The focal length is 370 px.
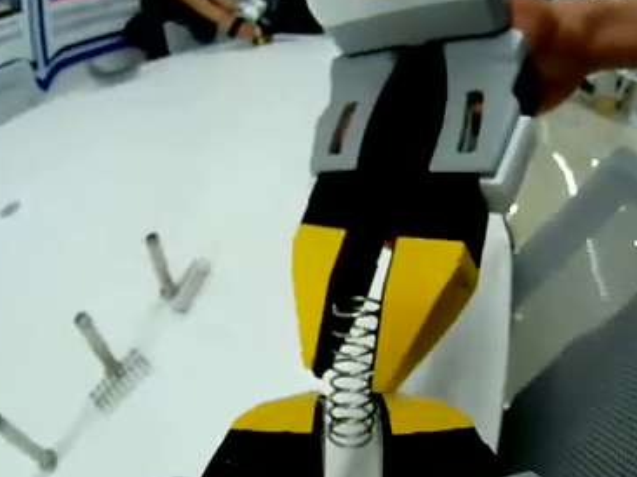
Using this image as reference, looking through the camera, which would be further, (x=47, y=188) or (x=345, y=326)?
(x=47, y=188)

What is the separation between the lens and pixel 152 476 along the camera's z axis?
169mm

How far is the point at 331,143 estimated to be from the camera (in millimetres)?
134

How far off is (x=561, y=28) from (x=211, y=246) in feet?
1.048

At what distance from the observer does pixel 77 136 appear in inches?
22.51

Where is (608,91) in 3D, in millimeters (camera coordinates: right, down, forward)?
(3917, -1969, 3571)

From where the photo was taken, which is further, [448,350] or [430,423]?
[448,350]

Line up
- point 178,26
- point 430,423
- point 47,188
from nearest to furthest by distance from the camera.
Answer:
point 430,423 → point 47,188 → point 178,26

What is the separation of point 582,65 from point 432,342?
166 millimetres

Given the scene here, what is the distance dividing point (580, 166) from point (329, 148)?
2897mm

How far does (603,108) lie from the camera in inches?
144.47

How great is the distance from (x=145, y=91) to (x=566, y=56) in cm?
91.2

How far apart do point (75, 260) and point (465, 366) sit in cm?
36.0

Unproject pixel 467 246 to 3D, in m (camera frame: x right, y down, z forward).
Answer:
(0.041, 0.002, 0.096)

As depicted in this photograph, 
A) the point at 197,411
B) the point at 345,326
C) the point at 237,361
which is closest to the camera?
the point at 345,326

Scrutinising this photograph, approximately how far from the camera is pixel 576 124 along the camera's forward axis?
10.080ft

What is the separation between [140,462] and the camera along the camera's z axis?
0.174 m

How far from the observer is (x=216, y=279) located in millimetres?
303

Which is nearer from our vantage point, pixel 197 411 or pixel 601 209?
pixel 197 411

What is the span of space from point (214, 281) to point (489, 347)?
0.226m

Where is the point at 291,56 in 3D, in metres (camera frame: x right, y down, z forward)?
(-0.097, -0.603, 1.124)

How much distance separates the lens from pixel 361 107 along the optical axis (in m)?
0.132

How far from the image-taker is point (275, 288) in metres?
0.297
